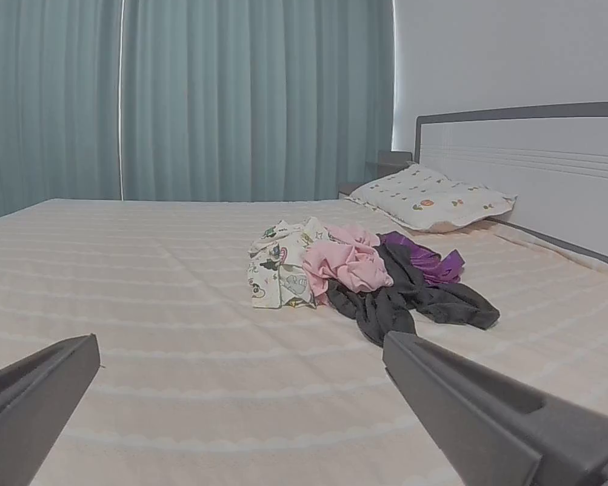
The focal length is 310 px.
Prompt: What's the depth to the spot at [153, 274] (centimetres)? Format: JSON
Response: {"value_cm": 65.1}

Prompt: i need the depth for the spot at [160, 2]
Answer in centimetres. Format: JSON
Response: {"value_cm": 134.4}

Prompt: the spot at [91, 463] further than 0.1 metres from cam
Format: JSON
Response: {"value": true}

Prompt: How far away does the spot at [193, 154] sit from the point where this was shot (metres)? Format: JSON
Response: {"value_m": 1.697}

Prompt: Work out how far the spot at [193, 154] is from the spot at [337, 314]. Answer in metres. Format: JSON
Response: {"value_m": 1.469}

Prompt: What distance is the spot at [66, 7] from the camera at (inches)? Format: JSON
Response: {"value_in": 46.6}

